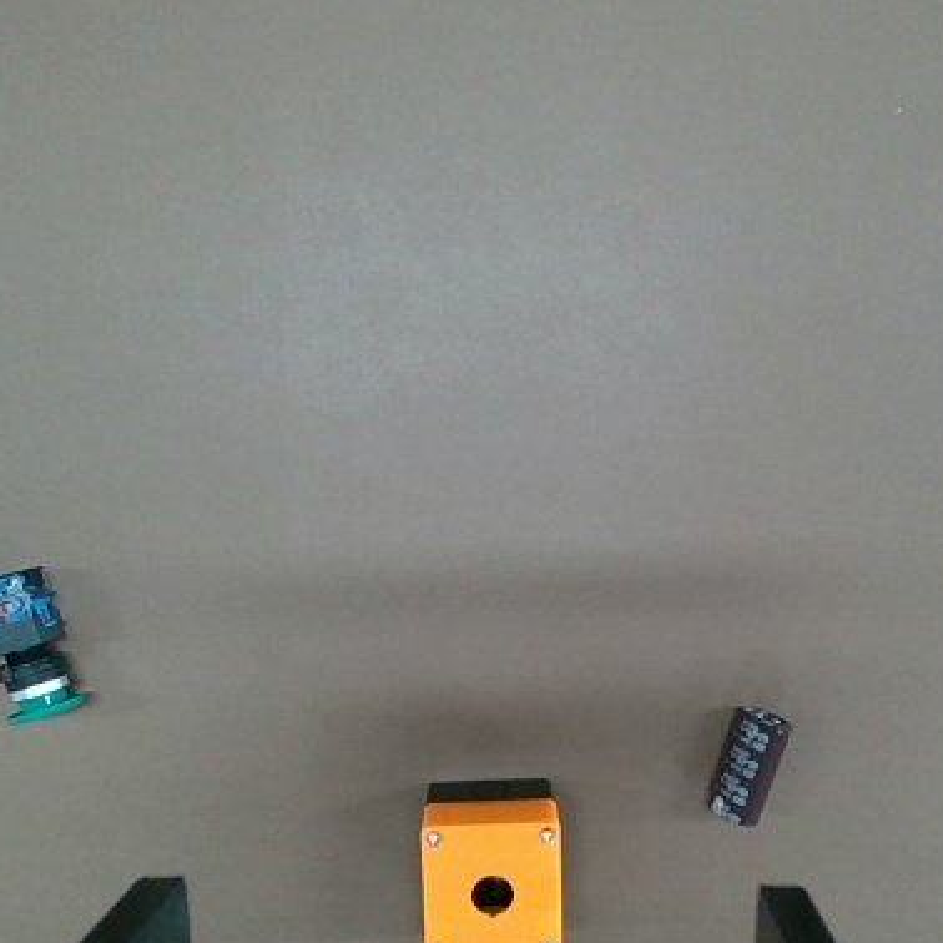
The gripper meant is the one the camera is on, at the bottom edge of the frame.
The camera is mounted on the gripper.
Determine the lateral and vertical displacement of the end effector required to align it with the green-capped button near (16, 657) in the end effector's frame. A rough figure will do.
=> left: 263 mm, down: 32 mm
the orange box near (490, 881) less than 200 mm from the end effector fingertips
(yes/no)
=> no
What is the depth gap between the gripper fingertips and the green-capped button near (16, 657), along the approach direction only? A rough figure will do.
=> roughly 340 mm
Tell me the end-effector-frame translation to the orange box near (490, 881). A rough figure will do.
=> left: 15 mm, down: 151 mm, forward: 330 mm
